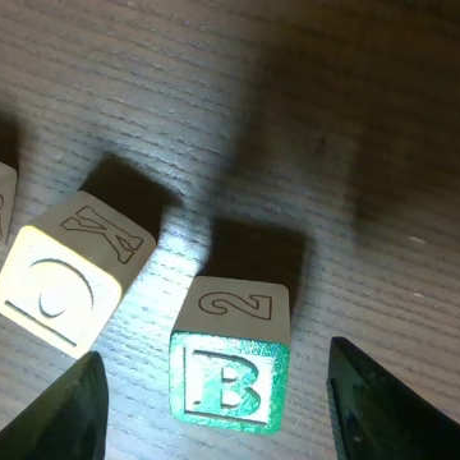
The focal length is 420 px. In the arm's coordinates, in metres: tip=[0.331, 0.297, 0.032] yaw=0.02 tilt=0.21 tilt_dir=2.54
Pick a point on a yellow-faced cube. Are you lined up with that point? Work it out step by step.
Yellow-faced cube: at (79, 253)
Spot straight below the gripper: (211, 355)
Gap right in the picture ~ -0.032 m
Gap up in the picture ~ 0.026 m
Picture right, in the arm's axes = (cos(yaw), sin(yaw)) = (cos(0.02), sin(0.02)) = (1.000, 0.020)
Picture up, in the arm's axes = (-sin(yaw), cos(yaw)) = (-0.020, 1.000)
Move = gap right * picture right + gap up * picture up = -0.032 * (1.000, 0.020) + 0.026 * (-0.020, 1.000) = (-0.033, 0.025) m
Target = tip + move = (0.331, 0.297) + (-0.033, 0.025) = (0.298, 0.322) m
Distance to move = sqrt((-0.033)**2 + 0.025**2) = 0.041 m
Lined up (within 0.02 m)? 0.041 >= 0.02, so no
